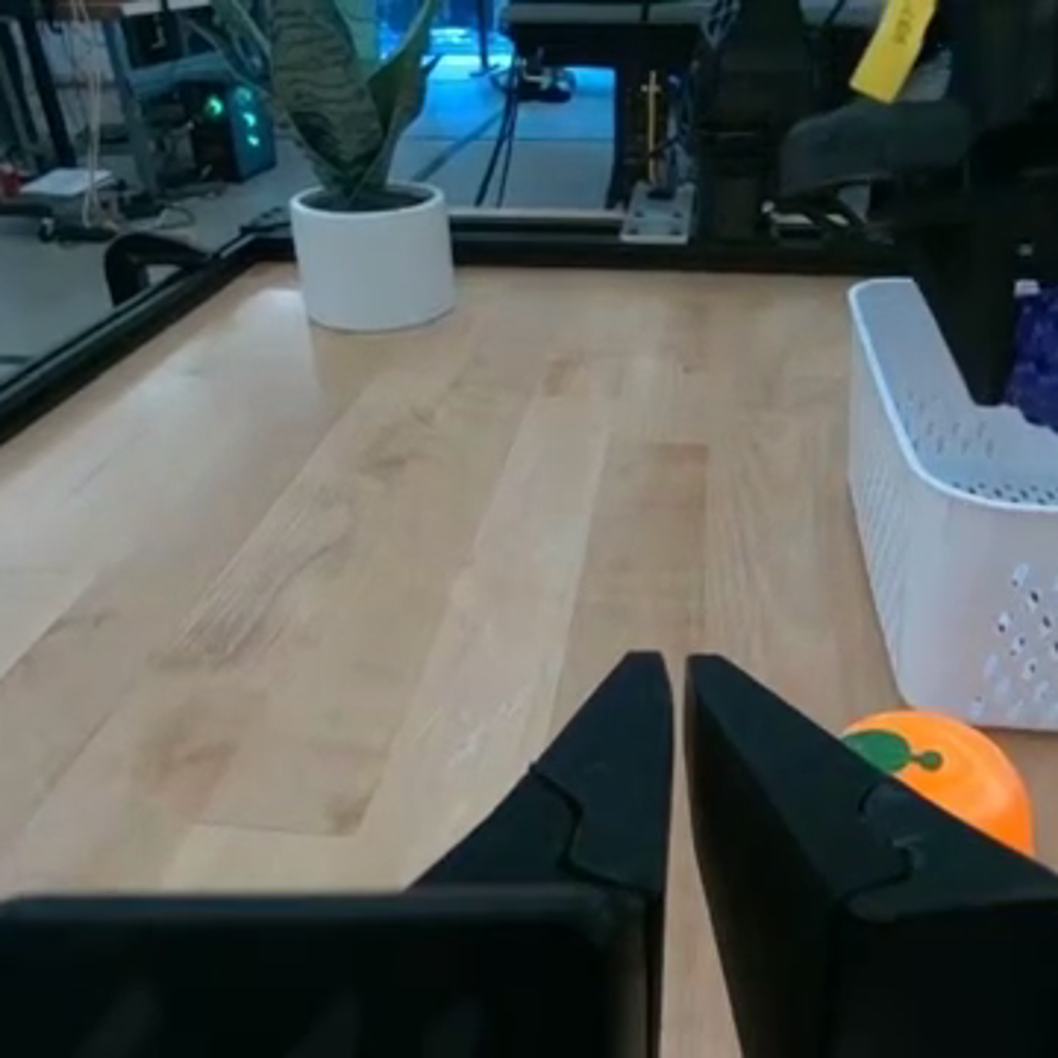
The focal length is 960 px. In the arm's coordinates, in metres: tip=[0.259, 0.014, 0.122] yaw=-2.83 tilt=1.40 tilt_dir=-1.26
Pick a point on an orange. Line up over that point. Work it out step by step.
Orange: at (924, 747)
Going straight down, the gripper lands: below the image
Error right in the image ≈ 0.069 m
Error up in the image ≈ 0.089 m
Image right, in the arm's axes = (cos(yaw), sin(yaw)) = (cos(-2.83), sin(-2.83)) = (-0.952, -0.307)
Image up, in the arm's axes = (-sin(yaw), cos(yaw)) = (0.307, -0.952)
Move = error right × image right + error up × image up = 0.069 × (-0.952, -0.307) + 0.089 × (0.307, -0.952) = (-0.038, -0.106) m
New position = tip + move = (0.259, 0.014) + (-0.038, -0.106) = (0.221, -0.092) m
Distance to move = √((-0.038)² + (-0.106)²) = 0.113 m
Lined up before moving (within 0.02 m)? 0.113 ≥ 0.02, so no
